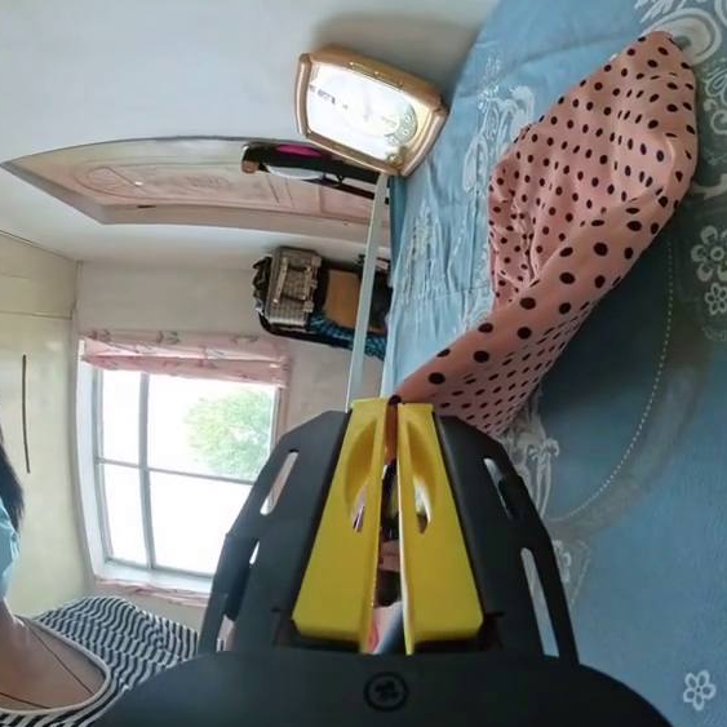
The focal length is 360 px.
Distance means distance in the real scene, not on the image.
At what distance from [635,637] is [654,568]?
5.3 cm

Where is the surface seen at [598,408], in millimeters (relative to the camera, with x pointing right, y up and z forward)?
(194, -33, 258)

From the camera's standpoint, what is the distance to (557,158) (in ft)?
0.950

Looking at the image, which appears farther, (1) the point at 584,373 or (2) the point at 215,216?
(2) the point at 215,216

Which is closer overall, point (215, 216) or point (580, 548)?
point (580, 548)

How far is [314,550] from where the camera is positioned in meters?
0.067

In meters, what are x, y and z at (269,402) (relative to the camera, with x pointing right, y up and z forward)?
(-1.033, -0.403, 3.858)

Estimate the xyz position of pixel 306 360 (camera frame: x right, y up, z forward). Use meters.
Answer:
(-0.579, 0.034, 3.656)

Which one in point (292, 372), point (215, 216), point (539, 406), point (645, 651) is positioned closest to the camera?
point (645, 651)

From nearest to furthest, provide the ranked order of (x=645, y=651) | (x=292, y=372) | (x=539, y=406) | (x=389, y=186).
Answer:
(x=645, y=651) < (x=539, y=406) < (x=389, y=186) < (x=292, y=372)

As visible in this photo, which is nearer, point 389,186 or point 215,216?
point 389,186

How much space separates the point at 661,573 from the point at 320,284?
2860mm

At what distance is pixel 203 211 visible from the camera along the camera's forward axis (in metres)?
2.324

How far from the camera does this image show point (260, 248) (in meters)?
2.842

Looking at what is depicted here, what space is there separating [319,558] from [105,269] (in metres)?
4.509

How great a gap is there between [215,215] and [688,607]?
279.6 centimetres

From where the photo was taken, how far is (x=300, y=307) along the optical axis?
273.5 cm

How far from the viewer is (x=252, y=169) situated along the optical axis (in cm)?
138.9

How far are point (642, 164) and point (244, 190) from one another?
2117 mm

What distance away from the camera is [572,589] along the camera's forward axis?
0.760 ft

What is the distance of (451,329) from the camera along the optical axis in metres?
0.660

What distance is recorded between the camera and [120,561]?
3824 mm

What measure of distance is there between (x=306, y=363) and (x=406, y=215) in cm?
263.8
